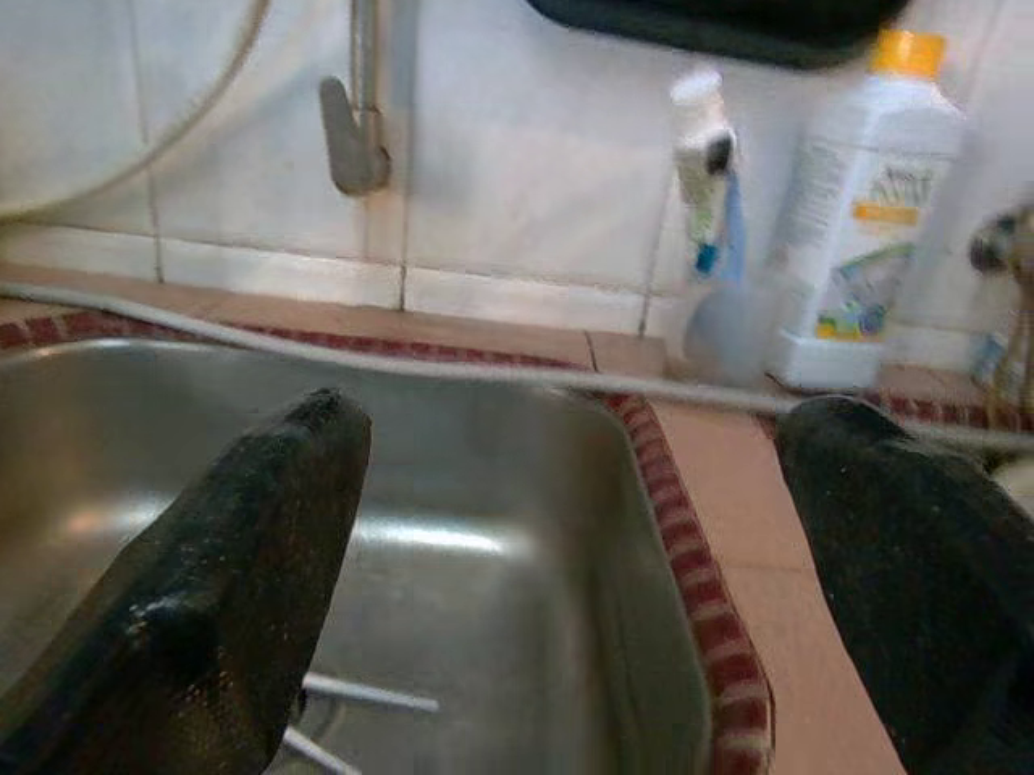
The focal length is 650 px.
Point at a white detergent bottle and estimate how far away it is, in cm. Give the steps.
Position in the image: (881, 146)
Endpoints: (792, 387), (923, 34)
Apparent span = √((923 - 792)² + (387 - 34)²) = 377 px
Real span ≈ 23.3 cm
Distance from the camera = focal length · real span / apparent span = 650 · 23.3 / 377 = 40.2 cm
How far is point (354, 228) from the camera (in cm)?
49.8
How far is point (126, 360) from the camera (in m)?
0.437
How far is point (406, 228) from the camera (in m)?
0.499
